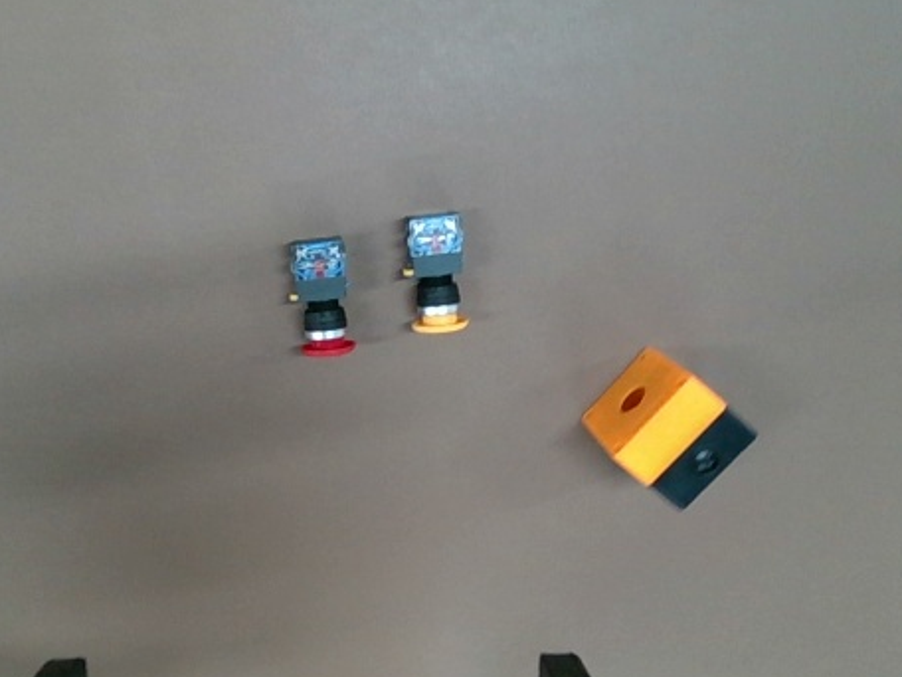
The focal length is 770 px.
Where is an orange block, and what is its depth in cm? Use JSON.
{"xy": [657, 408], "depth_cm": 49.1}
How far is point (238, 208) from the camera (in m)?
0.510
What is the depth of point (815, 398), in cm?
56.8
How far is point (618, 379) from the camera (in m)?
0.556
